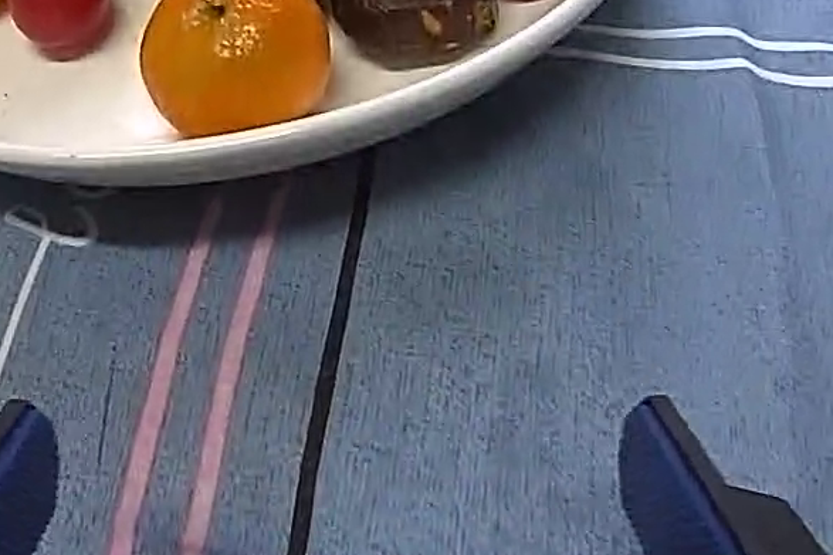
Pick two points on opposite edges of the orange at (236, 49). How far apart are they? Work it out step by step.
Actual size ≈ 4.3 cm
Opposite edges: (140, 67), (326, 33)
Apparent size = √((326 - 140)² + (67 - 33)²) = 189 px
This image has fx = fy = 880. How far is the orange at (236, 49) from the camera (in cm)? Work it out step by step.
Depth = focal length · actual size / apparent size = 880 · 4.3 / 189 = 20.0 cm
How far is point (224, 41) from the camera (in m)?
0.18
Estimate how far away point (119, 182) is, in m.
0.18
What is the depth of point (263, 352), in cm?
17.5
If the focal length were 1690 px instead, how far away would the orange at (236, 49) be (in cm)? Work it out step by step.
Depth = focal length · actual size / apparent size = 1690 · 4.3 / 189 = 38.4 cm
